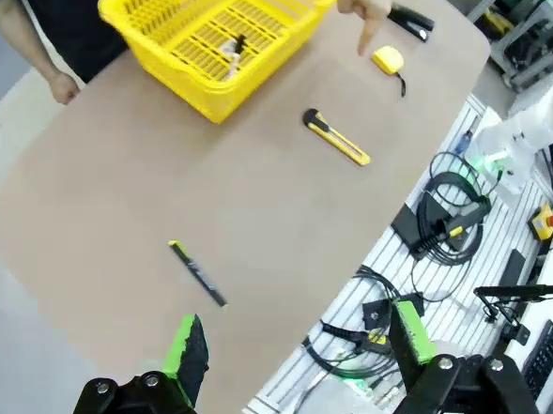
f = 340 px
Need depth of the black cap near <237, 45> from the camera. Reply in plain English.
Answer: Its depth is about 58.9 cm.
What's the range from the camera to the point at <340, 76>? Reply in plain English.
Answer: Close to 63.0 cm.
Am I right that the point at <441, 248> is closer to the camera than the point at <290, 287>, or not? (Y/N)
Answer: N
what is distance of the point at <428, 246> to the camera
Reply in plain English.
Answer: Roughly 71.6 cm.
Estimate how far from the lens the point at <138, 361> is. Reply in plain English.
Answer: It's 47.5 cm away.
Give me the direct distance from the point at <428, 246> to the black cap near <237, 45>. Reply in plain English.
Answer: ~58.8 cm
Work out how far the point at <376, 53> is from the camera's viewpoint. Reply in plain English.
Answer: Close to 63.3 cm.
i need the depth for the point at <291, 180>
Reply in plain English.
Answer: About 57.1 cm from the camera.
